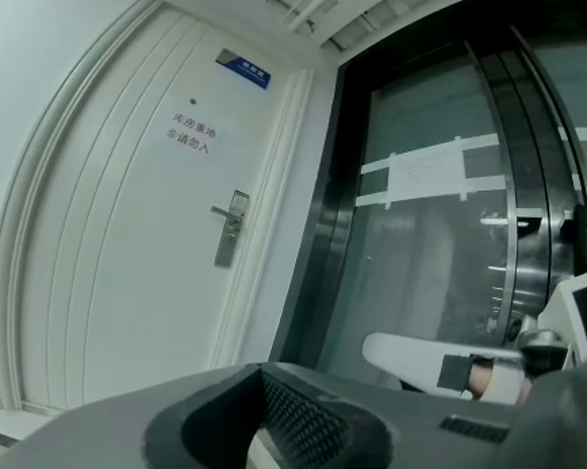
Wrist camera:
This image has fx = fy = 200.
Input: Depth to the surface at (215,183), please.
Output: ~827 millimetres
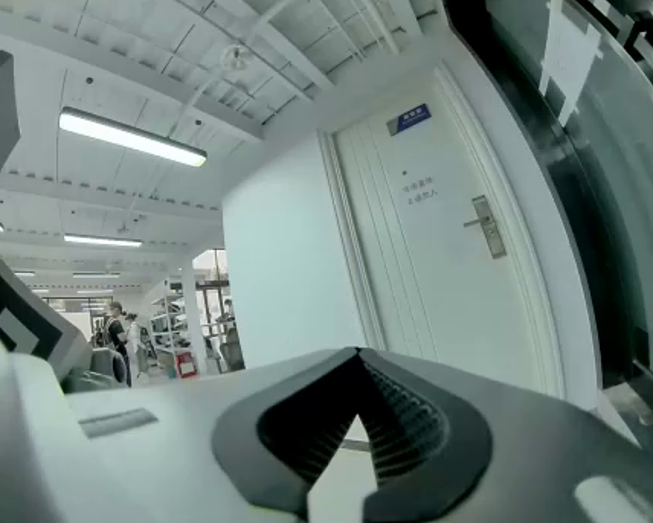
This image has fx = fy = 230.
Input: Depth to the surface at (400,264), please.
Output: ~1339 millimetres
